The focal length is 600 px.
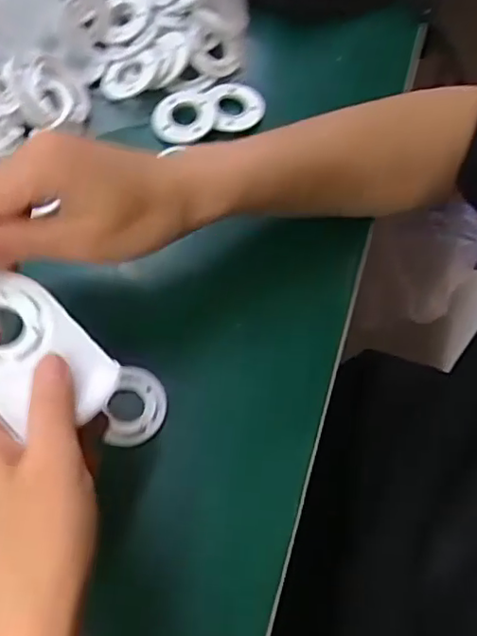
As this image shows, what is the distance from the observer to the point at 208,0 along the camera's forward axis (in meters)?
0.450

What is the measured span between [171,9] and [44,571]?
0.412 metres

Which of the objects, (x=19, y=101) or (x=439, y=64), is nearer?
(x=19, y=101)

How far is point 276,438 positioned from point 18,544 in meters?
0.176

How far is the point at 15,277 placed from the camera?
277mm

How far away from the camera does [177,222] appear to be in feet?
0.981

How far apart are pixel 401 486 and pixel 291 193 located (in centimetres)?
17.9

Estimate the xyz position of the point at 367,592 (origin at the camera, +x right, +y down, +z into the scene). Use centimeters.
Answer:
(6.8, 14.8, 33.4)

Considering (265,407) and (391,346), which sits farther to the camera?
(391,346)

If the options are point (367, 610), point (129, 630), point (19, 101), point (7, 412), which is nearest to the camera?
point (7, 412)

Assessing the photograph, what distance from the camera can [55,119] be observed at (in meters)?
0.398

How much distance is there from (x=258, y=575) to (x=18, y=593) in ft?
0.486

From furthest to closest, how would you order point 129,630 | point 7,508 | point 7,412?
point 129,630
point 7,412
point 7,508

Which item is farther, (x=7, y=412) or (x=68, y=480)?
(x=7, y=412)

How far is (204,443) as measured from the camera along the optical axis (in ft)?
1.140

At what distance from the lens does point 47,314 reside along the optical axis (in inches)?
10.86

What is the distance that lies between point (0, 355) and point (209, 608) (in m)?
0.166

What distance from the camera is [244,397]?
0.359 m

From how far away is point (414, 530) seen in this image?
1.131 feet

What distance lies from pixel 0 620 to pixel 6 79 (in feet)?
1.121

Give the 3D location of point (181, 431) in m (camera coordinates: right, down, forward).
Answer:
(-0.034, 0.066, 0.346)

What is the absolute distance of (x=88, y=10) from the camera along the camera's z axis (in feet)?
1.478

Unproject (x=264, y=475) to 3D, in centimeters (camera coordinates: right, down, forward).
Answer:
(1.4, 9.0, 34.4)
